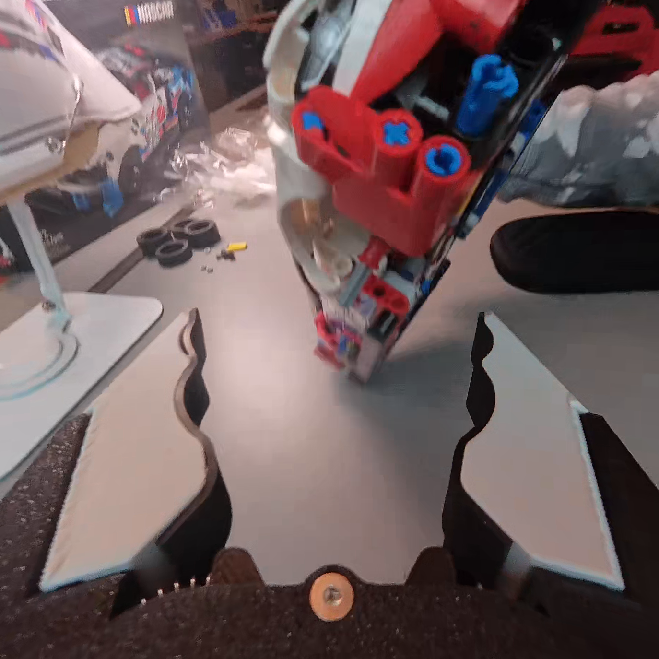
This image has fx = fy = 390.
> Need to know the nearer one: pixel (255, 318) or pixel (641, 69).
pixel (255, 318)
> Camera-to-pixel (75, 160) range (centimetres)?
35.5
> Looking at this photo, what's the depth of pixel (437, 517) (centimetres)?
21.6
> Estimate how far from the lens pixel (482, 382) is. I need it in centimetres.
10.1
> Work out how far pixel (266, 344) is from the camera's viewpoint. I need it in centimetres.
35.7
> Depth estimate for pixel (631, 141), please. I need it in centimetres.
31.0
> Tell me how far it is between pixel (631, 141) and pixel (482, 382). I need it in centimetres.
33.4
